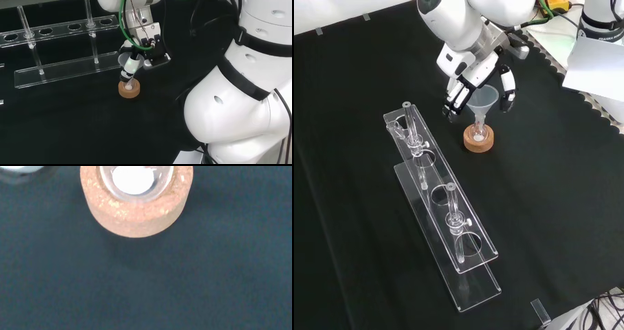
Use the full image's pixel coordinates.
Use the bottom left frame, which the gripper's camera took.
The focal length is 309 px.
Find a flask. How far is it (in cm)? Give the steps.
Position in the image: (134, 176)
Endpoints: (100, 171), (172, 171)
Apparent span = 172 - 100 = 72 px
True span ~ 4.9 cm
Distance = focal length * true span / apparent span = 309 * 4.9 / 72 = 21.0 cm
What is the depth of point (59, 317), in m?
0.21
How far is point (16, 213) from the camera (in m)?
0.24
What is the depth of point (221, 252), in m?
0.23
